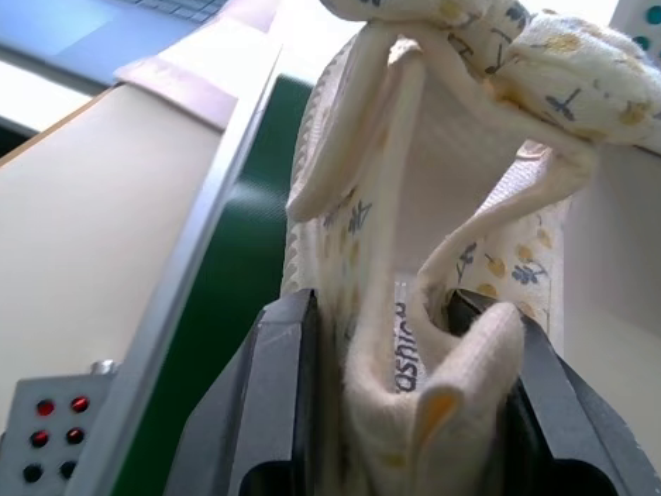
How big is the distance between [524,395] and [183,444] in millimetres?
39

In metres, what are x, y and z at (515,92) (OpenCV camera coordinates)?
(0.028, -0.023, 0.084)

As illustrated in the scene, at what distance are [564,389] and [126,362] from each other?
0.345 feet

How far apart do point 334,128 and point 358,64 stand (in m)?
0.01

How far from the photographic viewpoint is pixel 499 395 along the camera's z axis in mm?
62

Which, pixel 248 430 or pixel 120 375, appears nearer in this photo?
pixel 248 430

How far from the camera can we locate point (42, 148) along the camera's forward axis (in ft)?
0.87

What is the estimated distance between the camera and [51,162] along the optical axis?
25.9 centimetres

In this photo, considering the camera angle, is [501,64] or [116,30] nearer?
[501,64]

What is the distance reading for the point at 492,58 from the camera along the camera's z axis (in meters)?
0.08

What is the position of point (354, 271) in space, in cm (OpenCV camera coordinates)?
(0.4, 0.4, 8.3)

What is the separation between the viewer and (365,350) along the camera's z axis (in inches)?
2.81

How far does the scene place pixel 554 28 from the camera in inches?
3.17

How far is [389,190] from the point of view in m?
0.08

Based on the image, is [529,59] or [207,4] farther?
[207,4]

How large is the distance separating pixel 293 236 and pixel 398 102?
0.04 metres

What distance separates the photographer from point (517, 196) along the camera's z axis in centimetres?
8.0
